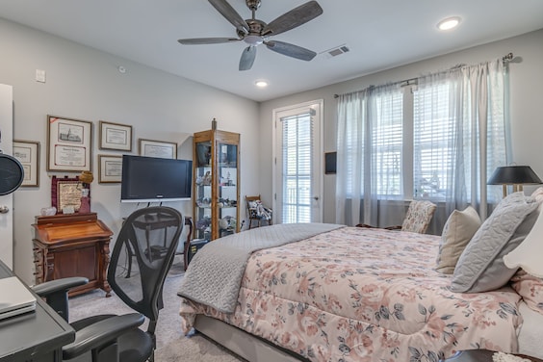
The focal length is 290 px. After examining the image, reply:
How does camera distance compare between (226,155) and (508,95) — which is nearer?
(508,95)

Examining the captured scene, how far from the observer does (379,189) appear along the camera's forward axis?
157 inches

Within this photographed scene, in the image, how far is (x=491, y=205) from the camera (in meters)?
3.23

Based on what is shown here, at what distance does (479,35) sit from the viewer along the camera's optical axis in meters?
3.11

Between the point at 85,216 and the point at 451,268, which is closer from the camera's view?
the point at 451,268

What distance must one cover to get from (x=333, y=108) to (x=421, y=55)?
1398 millimetres

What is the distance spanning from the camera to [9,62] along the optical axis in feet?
9.37

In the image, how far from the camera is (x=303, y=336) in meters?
1.54

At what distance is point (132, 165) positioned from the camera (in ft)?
11.5

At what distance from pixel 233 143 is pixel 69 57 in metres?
2.31

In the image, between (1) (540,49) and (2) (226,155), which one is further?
(2) (226,155)

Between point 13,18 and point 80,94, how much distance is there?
850 millimetres

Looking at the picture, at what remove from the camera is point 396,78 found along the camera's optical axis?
3942 mm

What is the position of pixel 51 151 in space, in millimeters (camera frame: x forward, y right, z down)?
(3098, -2401, -320)

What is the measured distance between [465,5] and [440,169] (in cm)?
176

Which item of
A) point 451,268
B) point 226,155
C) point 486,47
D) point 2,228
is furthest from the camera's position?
point 226,155

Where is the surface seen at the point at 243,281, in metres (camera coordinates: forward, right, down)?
(1.88, -0.19, 0.66)

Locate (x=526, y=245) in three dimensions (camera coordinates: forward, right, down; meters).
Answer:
(0.80, 0.71, 0.18)

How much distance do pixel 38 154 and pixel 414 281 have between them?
364 cm

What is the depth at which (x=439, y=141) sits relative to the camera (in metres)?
3.54

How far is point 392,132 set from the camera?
393cm

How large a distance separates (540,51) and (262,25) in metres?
2.92

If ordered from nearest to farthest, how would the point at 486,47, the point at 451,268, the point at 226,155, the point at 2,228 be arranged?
the point at 451,268
the point at 2,228
the point at 486,47
the point at 226,155
